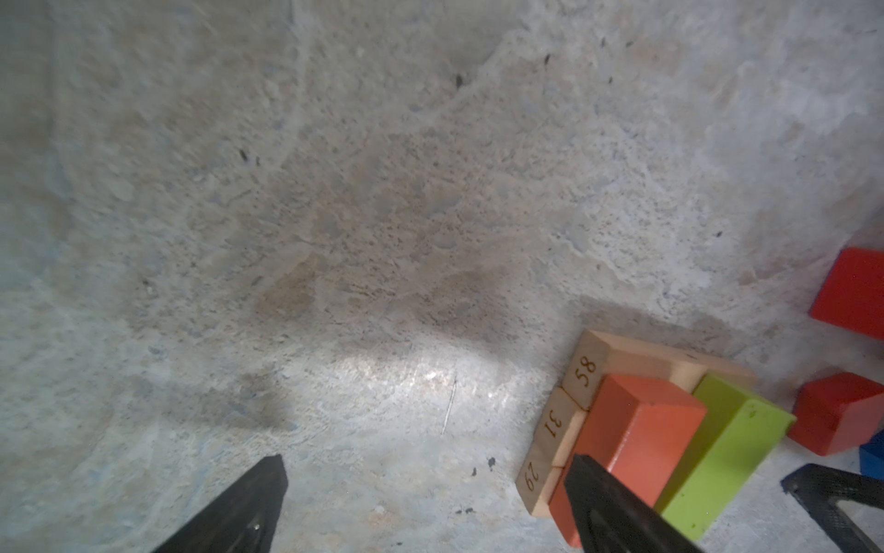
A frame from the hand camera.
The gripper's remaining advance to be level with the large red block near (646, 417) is 9 mm.
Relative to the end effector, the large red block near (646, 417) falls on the right.
